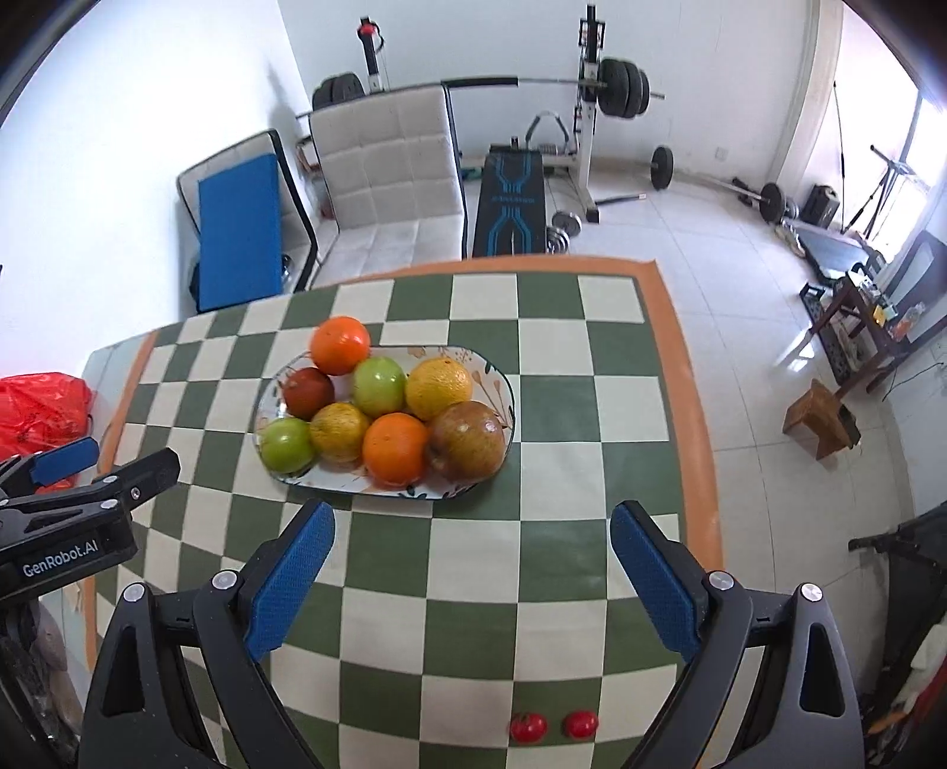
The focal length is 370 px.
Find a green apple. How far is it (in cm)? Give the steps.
Pixel: (379, 377)
Opposite edges: (353, 387), (404, 387)
Apparent span = 404 - 353 = 51 px
True span: about 4.9 cm
Depth = focal length * true span / apparent span = 370 * 4.9 / 51 = 35.5 cm
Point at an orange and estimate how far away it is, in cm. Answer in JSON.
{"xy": [340, 343], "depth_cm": 33.6}
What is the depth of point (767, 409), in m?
1.075
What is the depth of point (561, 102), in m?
1.430
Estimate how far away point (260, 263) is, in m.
0.853
